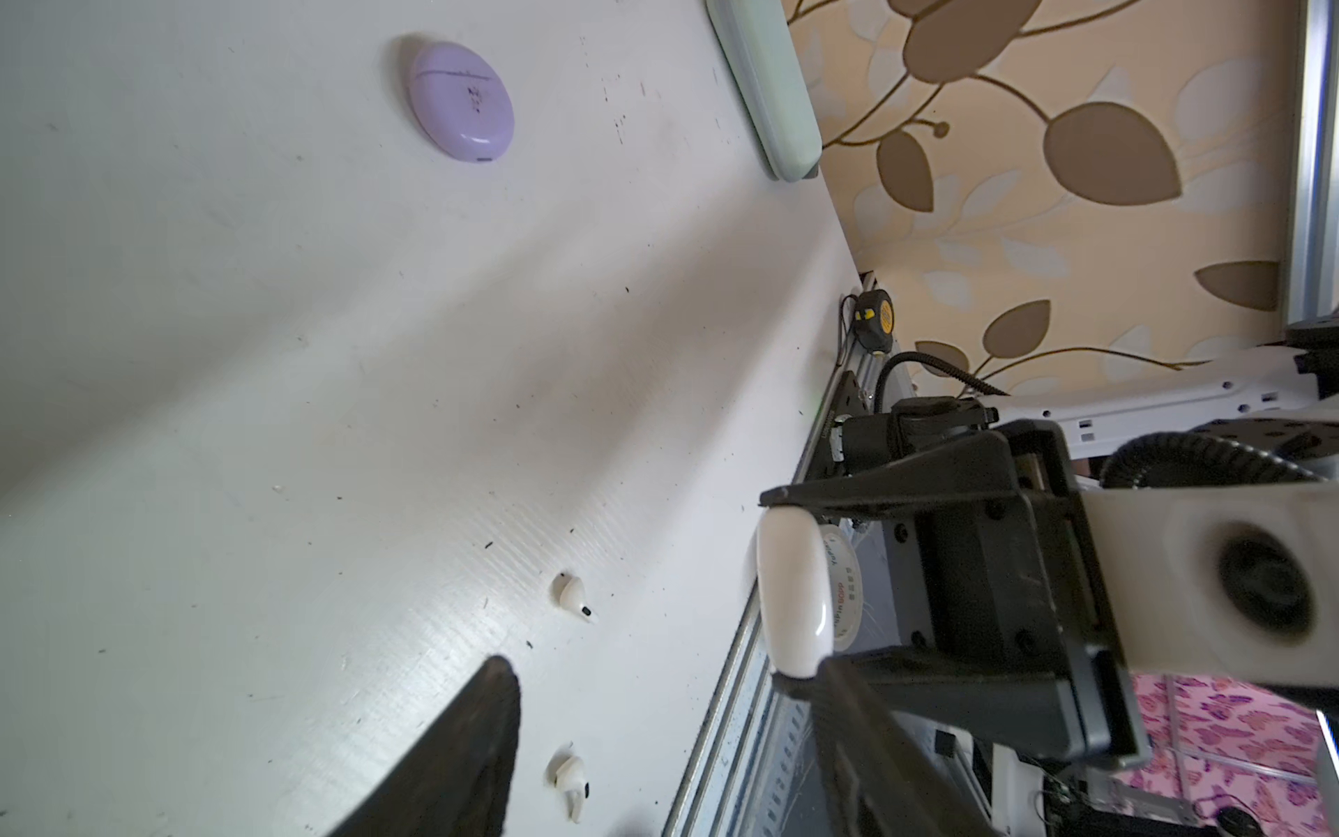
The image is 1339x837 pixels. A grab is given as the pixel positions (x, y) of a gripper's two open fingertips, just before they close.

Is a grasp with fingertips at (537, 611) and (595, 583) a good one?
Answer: Yes

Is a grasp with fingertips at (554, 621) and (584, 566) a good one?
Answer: Yes

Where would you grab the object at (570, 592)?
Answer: [[520, 613], [610, 582]]

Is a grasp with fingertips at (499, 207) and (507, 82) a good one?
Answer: No

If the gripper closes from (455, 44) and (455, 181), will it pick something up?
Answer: Yes

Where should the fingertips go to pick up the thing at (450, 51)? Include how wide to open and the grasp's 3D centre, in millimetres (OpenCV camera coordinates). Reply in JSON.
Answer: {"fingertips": [[388, 41], [516, 174]], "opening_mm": 72, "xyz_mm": [-106, -143, 235]}

